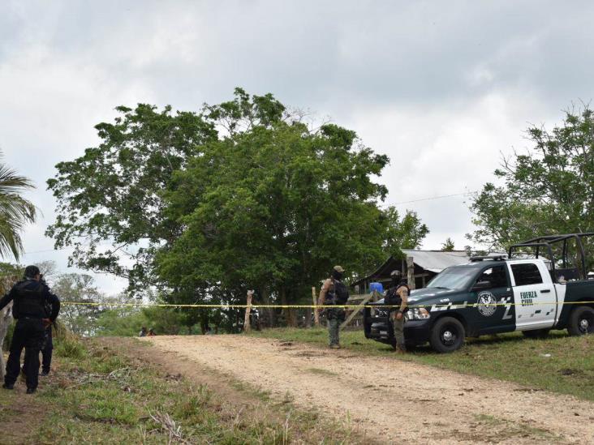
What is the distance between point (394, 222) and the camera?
51875 mm

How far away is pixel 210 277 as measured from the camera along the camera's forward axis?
1227 inches

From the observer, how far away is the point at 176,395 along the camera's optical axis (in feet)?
30.7

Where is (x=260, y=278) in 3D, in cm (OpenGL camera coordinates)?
(-167, -260, -3266)

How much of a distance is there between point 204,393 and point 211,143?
27.1 metres

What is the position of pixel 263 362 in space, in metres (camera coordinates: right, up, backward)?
(-0.62, -2.57, -12.91)

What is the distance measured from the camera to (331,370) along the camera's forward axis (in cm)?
1170

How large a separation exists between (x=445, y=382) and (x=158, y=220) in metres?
30.2

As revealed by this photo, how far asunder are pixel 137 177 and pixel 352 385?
99.6ft

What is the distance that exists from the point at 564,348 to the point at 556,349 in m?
0.18

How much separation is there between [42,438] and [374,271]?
36.4m

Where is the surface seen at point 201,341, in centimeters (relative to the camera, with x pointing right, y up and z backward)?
(-232, -290, -1711)

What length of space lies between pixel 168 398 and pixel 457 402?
3707mm

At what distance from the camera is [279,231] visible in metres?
33.2

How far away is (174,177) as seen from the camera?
34.9 meters

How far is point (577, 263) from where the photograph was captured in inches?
1101

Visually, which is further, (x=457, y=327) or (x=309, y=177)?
(x=309, y=177)

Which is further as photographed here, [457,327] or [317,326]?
[317,326]

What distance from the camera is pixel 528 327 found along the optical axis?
49.9 feet

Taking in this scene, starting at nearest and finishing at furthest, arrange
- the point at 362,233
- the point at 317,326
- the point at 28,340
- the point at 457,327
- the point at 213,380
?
1. the point at 28,340
2. the point at 213,380
3. the point at 457,327
4. the point at 317,326
5. the point at 362,233

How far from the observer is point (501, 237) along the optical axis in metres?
30.4

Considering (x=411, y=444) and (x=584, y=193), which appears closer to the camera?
(x=411, y=444)

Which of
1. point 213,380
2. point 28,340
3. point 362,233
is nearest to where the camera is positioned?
point 28,340
